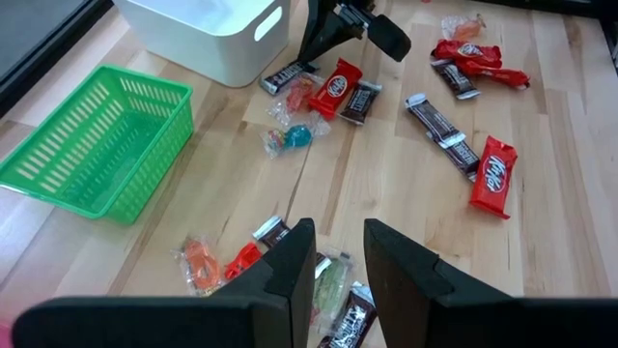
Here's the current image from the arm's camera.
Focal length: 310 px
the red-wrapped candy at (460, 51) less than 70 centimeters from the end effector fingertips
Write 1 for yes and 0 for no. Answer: 1
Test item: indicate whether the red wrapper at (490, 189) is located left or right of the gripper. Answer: right
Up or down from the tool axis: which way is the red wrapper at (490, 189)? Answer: down
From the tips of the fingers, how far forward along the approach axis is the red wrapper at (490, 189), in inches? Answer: 7.5
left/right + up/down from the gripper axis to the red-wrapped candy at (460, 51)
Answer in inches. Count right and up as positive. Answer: [7.2, 2.8]
